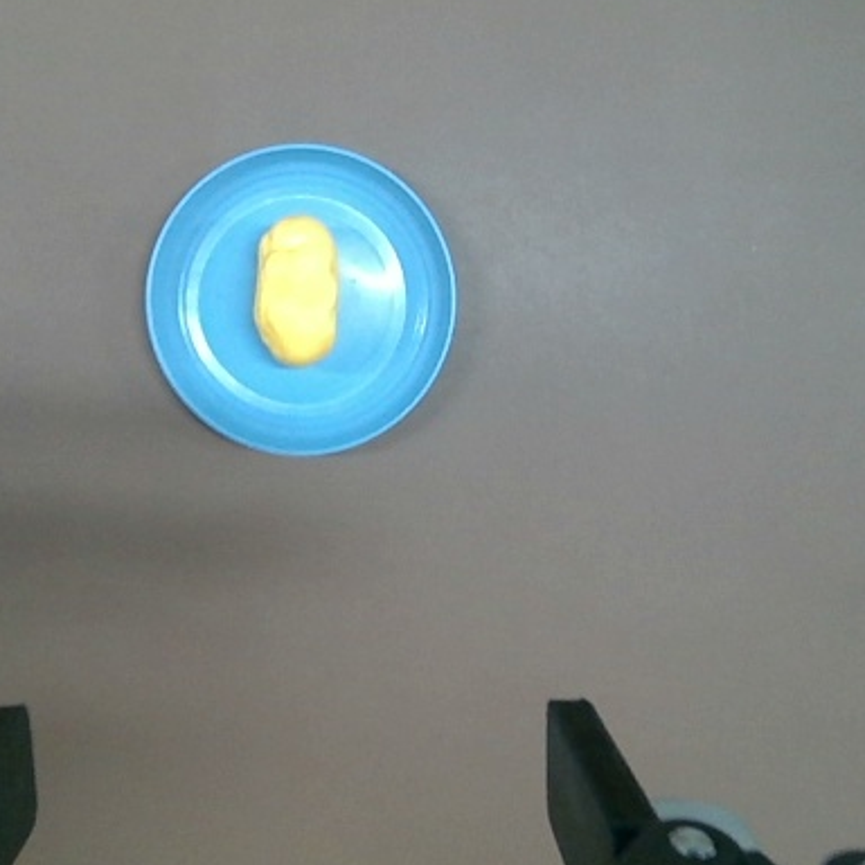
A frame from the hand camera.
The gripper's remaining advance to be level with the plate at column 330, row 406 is 41.2 cm.
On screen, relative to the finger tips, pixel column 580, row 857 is lower.
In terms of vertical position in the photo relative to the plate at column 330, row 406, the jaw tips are further down.
